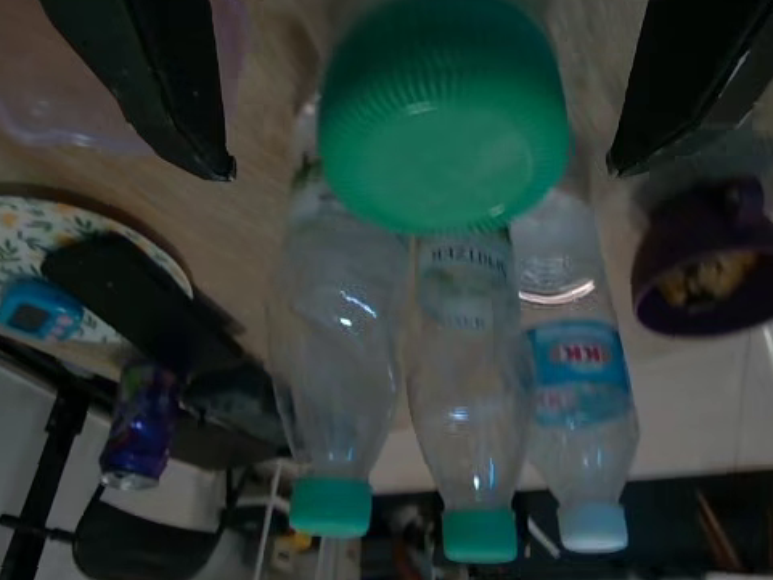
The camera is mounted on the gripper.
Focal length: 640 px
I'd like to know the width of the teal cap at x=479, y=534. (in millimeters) 20 millimeters
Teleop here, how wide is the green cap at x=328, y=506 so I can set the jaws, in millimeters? 20 millimeters
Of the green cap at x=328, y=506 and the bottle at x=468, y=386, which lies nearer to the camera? The green cap
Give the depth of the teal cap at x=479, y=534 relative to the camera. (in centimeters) 24.8 centimeters
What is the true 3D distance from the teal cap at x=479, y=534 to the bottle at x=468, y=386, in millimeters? 59 millimeters
